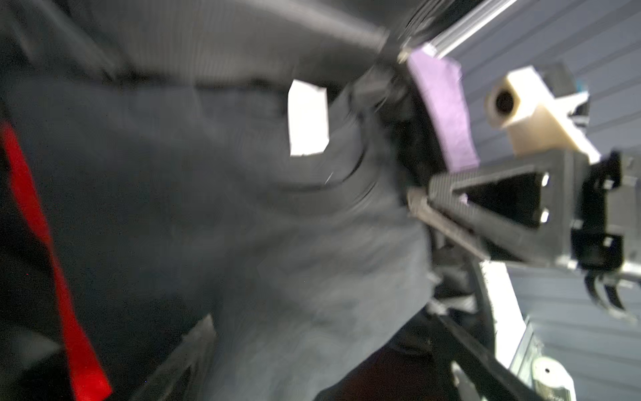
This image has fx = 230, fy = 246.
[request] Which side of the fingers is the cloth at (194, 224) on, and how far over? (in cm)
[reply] Left: 6.7 cm.
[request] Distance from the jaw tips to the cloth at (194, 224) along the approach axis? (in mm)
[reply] 43 mm.
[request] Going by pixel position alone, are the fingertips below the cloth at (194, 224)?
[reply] Yes.
